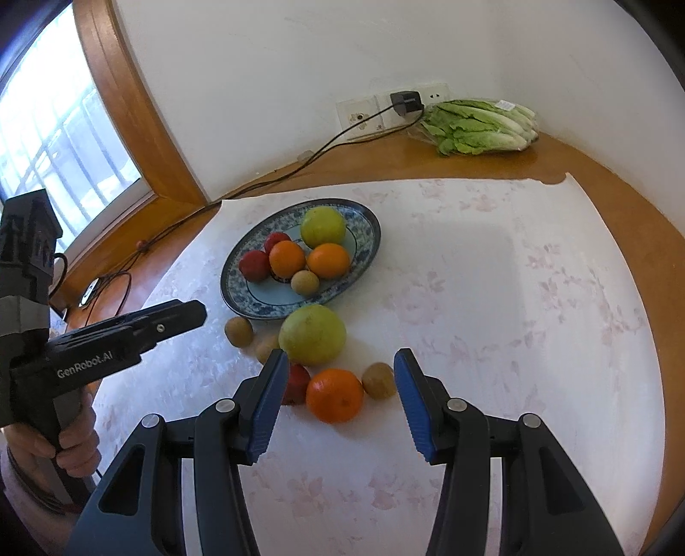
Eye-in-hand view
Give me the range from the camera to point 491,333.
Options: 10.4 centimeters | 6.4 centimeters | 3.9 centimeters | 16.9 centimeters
16.9 centimeters
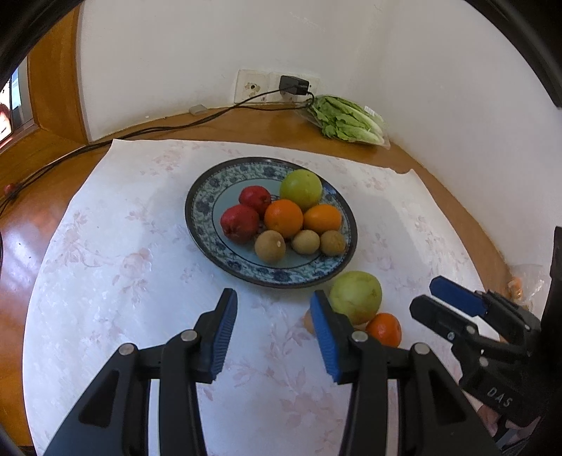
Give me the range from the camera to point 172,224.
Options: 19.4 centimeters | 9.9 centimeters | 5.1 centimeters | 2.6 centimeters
19.4 centimeters
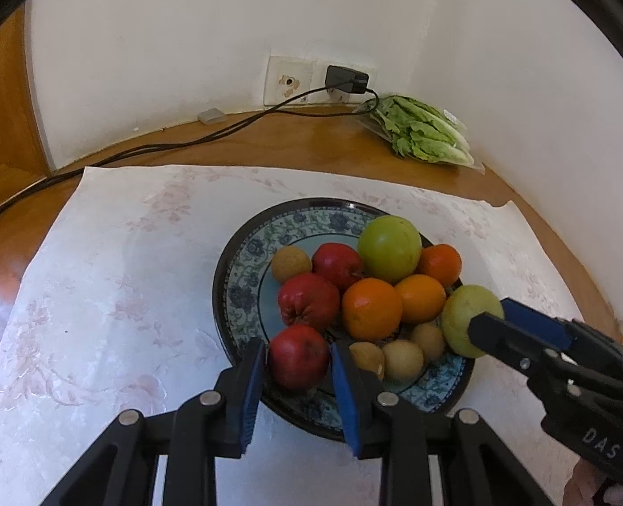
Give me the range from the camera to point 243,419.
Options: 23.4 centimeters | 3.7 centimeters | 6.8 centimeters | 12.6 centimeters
6.8 centimeters
